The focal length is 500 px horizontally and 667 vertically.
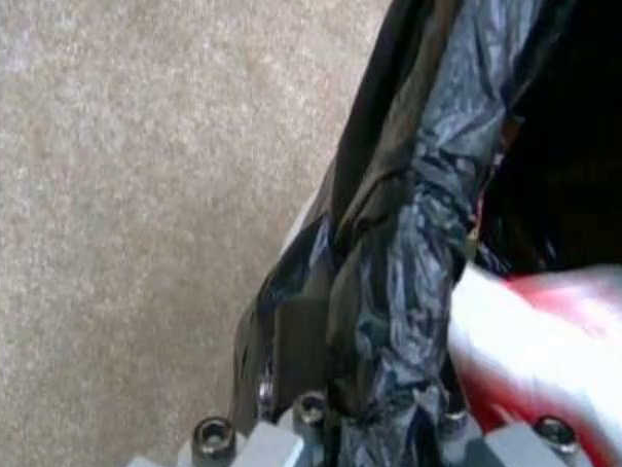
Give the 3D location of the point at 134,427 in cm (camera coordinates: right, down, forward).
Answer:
(-12.1, 9.9, 33.3)

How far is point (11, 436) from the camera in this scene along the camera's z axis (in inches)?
11.55

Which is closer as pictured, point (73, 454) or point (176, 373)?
point (73, 454)

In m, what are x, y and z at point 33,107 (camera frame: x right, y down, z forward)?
(-0.204, -0.069, 0.369)

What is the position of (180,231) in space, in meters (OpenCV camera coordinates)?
(-0.104, 0.000, 0.401)

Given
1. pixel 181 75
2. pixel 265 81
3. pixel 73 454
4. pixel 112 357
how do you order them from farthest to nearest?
1. pixel 265 81
2. pixel 181 75
3. pixel 112 357
4. pixel 73 454

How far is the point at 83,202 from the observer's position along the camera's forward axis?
36.6cm

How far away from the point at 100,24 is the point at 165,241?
0.498 feet

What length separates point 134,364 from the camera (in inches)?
13.65

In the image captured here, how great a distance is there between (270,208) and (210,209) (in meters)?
0.060

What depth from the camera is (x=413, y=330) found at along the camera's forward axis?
0.323 feet

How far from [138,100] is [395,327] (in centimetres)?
37.2

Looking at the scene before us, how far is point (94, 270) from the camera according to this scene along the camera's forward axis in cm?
35.4

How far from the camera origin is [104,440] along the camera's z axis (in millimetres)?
321

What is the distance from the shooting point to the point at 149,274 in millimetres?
375

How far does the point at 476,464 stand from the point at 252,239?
1.182 ft

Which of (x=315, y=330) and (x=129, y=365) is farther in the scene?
(x=129, y=365)

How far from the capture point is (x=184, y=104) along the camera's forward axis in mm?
445

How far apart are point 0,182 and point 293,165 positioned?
24.9 centimetres

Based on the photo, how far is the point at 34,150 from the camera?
1.179 ft

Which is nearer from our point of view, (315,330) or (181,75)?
(315,330)

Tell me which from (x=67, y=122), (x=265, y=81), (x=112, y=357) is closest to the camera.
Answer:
(x=112, y=357)

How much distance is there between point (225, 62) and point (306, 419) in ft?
1.396
